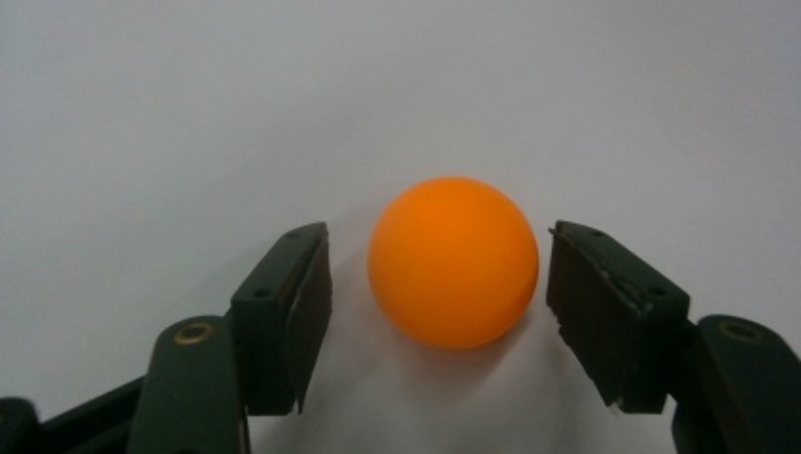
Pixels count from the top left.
Width of the orange ball please. (Unit: cm) No need to be exact. Don't use digits.
=> four centimetres
What's the z-distance of the orange ball from the camera in cm? No need to be exact. Don't use digits.
=> eight centimetres
